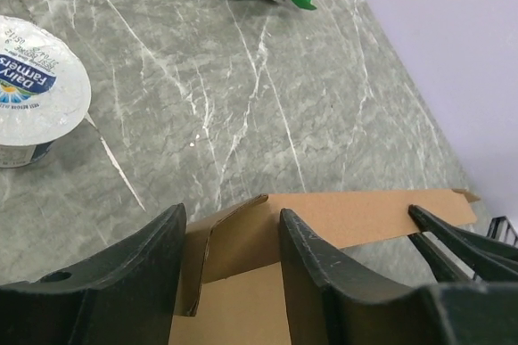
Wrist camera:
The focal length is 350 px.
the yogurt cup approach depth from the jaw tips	6 centimetres
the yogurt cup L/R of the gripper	left
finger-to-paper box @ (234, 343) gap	16 centimetres
